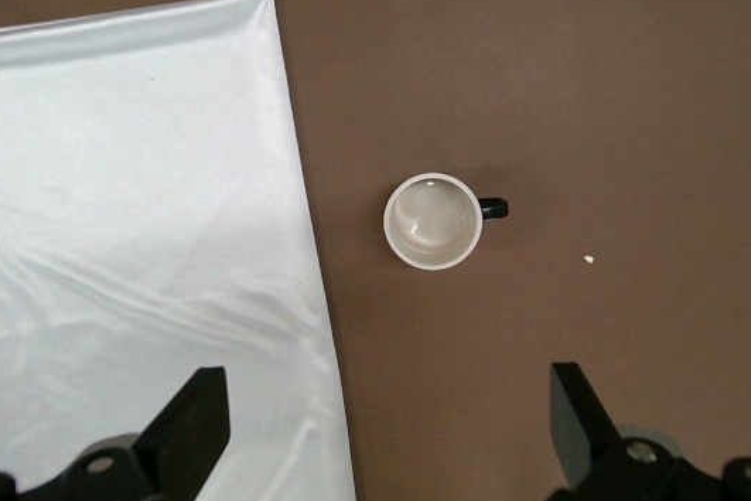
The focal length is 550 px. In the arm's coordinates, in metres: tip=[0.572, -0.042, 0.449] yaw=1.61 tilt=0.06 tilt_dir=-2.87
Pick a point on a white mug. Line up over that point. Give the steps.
White mug: at (433, 222)
Spot straight below the gripper: (418, 204)
Gap right in the picture ≈ 0.016 m
Gap up in the picture ≈ -0.022 m
Picture right, in the arm's axes = (cos(yaw), sin(yaw)) = (cos(1.61), sin(1.61)) = (-0.039, 0.999)
Picture up, in the arm's axes = (-sin(yaw), cos(yaw)) = (-0.999, -0.039)
Move = gap right × picture right + gap up × picture up = 0.016 × (-0.039, 0.999) + (-0.022) × (-0.999, -0.039) = (0.021, 0.017) m
Target = tip + move = (0.572, -0.042) + (0.021, 0.017) = (0.593, -0.025) m
Distance to move = √(0.021² + 0.017²) = 0.027 m
Lined up to begin with (within 0.02 m)? 0.027 ≥ 0.02, so no
